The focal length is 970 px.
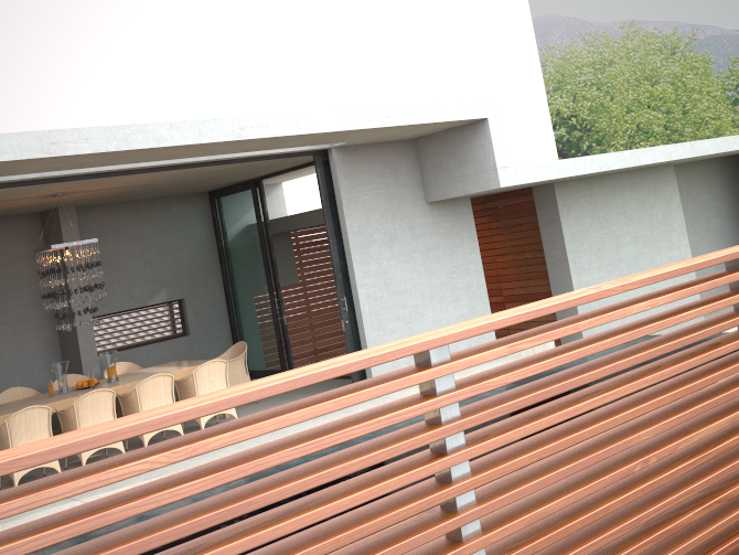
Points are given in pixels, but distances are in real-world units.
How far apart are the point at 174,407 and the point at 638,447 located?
6.12 feet

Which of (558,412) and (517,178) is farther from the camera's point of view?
(517,178)

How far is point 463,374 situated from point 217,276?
220 inches

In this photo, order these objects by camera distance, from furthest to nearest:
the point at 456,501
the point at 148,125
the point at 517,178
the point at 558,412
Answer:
the point at 517,178 > the point at 148,125 > the point at 558,412 > the point at 456,501

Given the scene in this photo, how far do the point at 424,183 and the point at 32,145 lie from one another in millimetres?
6077

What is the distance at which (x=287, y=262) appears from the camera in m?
17.9

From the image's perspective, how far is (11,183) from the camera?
10.4 meters

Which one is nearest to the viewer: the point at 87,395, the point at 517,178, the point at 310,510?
the point at 310,510

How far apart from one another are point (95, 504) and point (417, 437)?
91 cm

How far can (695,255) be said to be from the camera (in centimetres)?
1995

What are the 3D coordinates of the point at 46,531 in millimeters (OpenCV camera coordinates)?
(-692, 539, 2220)

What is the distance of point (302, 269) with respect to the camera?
733 inches

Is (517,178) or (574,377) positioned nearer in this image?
(574,377)

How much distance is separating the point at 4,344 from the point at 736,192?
15094 mm

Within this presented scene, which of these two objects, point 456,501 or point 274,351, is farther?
point 274,351

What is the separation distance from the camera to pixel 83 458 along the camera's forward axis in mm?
11308

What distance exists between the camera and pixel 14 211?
14.1 meters

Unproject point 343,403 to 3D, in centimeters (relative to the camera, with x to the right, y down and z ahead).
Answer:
(-7, 34, 271)

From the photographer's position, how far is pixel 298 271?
18.6 m

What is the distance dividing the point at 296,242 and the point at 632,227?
624 centimetres

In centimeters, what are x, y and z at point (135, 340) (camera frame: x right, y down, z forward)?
(-379, 99, 1624)

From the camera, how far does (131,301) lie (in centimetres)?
1608

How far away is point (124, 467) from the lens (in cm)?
233
